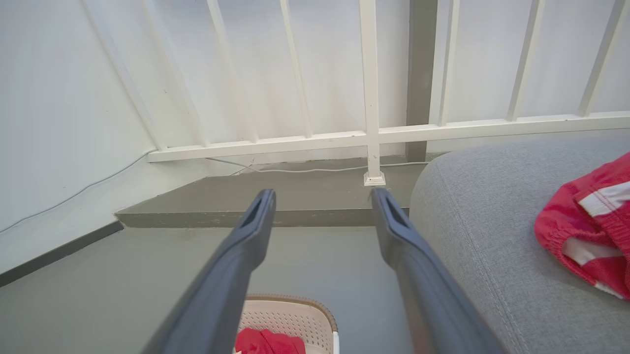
**Question:** Taking 0.18 metres as the threshold, is point (524, 221) beyond it from the camera?
A. Yes B. No
**Answer:** A. Yes

**Question:** Depth reading at point (526, 203)?
A. 0.072 metres B. 0.036 metres C. 0.144 metres D. 0.289 metres
**Answer:** D. 0.289 metres

**Question:** What's the difference between how far point (579, 58) is and how far point (436, 164) is from the camera?
A. 0.260 metres B. 0.116 metres C. 0.077 metres D. 0.173 metres
**Answer:** A. 0.260 metres

